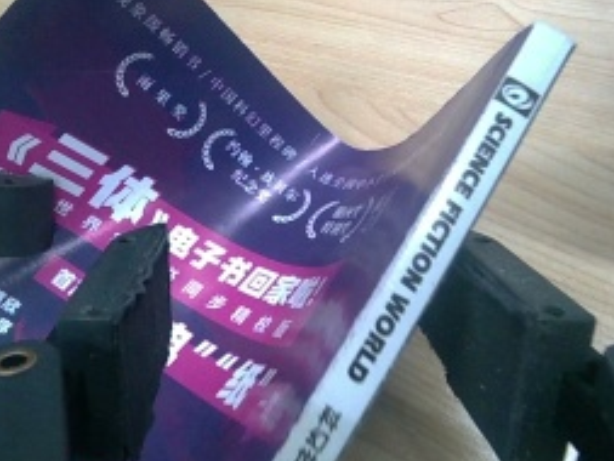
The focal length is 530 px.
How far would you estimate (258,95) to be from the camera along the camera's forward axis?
0.530ft

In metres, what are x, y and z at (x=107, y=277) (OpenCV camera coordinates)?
(-0.029, 0.007, 0.074)

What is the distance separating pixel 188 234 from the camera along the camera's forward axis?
15.8cm

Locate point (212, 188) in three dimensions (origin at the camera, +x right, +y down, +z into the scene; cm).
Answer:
(-3.0, -1.3, 16.3)

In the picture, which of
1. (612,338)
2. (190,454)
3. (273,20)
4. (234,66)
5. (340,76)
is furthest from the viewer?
(273,20)

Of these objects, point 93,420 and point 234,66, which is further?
point 234,66

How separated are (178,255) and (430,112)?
0.096 meters

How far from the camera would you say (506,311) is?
7.6cm

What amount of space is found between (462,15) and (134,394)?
0.616 ft

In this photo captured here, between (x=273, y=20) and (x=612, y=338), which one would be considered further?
(x=273, y=20)

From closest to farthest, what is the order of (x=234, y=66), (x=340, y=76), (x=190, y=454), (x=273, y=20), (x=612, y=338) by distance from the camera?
(x=190, y=454) < (x=612, y=338) < (x=234, y=66) < (x=340, y=76) < (x=273, y=20)

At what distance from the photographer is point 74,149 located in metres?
0.150

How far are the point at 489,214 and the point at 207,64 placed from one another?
0.093m

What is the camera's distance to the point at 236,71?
0.158 metres

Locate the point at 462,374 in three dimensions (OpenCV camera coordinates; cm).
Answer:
(2.5, 2.3, 8.8)

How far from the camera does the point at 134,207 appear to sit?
160 millimetres

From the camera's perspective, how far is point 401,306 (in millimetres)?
68

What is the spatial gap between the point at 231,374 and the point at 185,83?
0.085 m

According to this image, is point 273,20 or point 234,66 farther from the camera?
point 273,20

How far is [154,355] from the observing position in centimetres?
8.0

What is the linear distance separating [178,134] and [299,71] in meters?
0.068

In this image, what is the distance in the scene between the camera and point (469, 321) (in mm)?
85

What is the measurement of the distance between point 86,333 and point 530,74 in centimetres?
6.4
